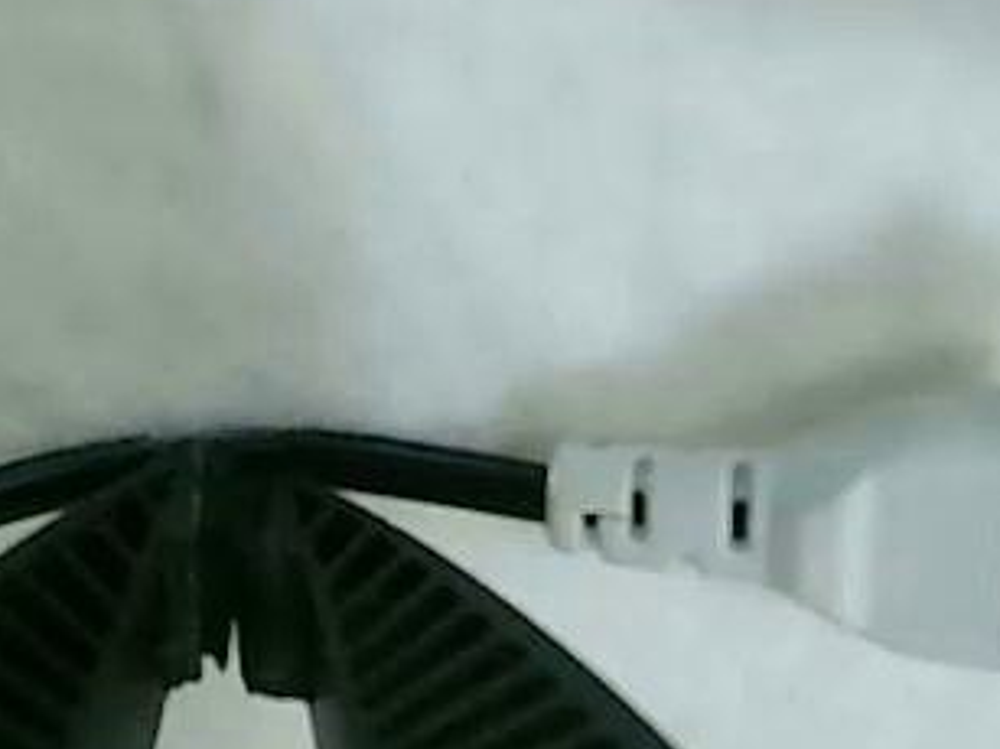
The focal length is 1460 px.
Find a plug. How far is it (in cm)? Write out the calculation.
Position in the image: (949, 525)
Endpoints: (906, 651), (990, 391)
Span in the image = √((990 - 906)² + (651 - 391)²) = 273 px
Real span ≈ 2.4 cm
Distance from the camera = focal length · real span / span in the image = 1460 · 2.4 / 273 = 12.8 cm
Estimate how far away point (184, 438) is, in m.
0.146
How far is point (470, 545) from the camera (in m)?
0.152
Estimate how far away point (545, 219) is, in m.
0.135
